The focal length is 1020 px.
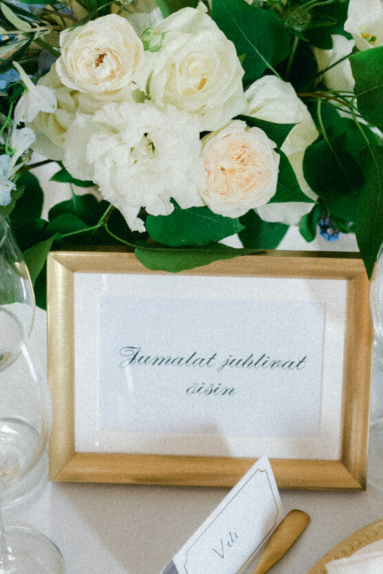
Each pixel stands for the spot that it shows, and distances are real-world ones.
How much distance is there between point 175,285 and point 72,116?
0.17 m

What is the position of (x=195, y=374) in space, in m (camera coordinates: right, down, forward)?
(0.00, 0.07, 0.87)

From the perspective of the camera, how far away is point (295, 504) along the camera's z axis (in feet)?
2.85

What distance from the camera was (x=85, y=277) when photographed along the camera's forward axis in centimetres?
84

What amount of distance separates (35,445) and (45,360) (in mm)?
175

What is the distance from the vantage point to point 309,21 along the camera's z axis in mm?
799

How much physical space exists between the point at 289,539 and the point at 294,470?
63 mm

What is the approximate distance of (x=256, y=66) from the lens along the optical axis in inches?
30.9

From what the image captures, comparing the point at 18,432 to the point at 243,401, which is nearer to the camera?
the point at 18,432

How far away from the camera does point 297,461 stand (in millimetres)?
876

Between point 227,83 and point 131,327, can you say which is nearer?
point 227,83

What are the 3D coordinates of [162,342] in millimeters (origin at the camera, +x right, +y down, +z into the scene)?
(-24, 47, 862)

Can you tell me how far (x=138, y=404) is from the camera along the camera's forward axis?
0.88m

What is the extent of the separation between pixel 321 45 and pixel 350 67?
0.11ft

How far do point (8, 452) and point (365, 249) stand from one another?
0.33 m

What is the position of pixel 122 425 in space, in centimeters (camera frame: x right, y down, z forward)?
(-6, 12, 88)

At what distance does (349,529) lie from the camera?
848 millimetres

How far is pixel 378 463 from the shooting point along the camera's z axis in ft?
2.95

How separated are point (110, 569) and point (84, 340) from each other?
7.2 inches

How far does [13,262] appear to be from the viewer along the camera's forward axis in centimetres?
74
